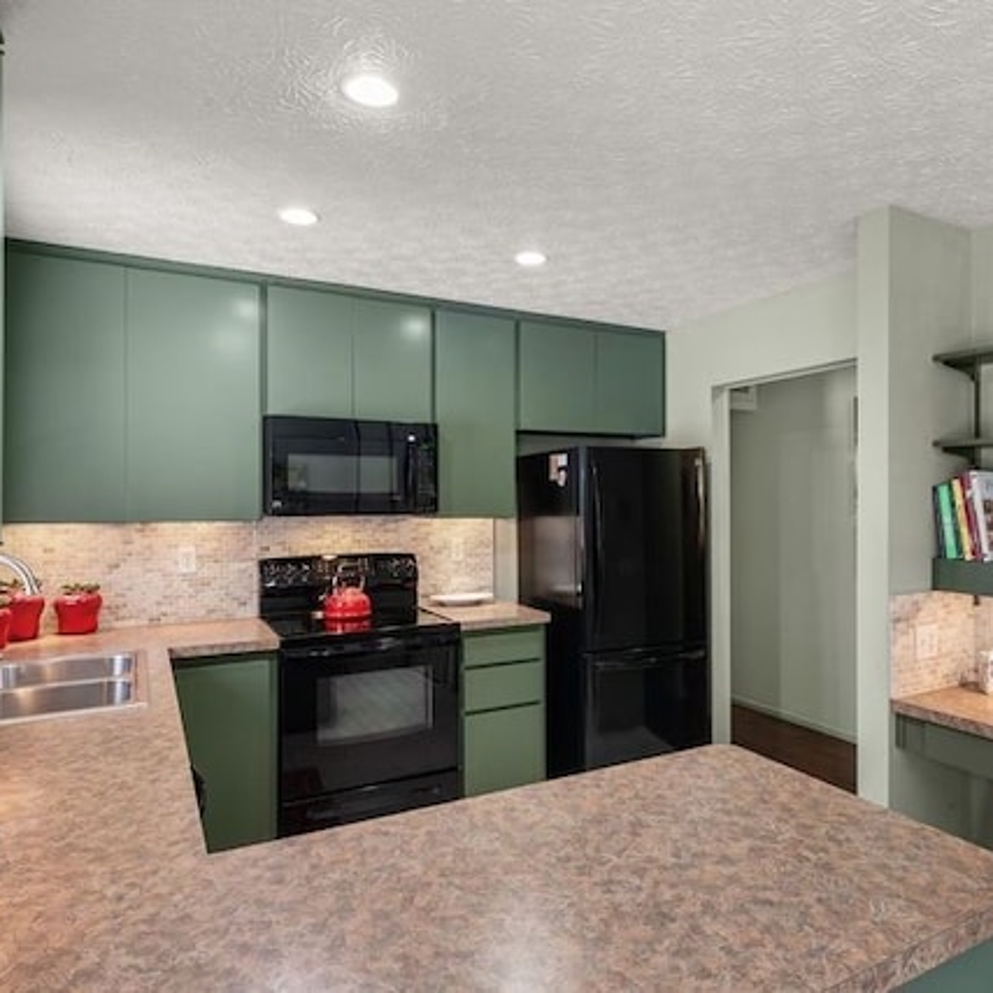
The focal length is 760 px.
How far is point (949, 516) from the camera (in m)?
2.563
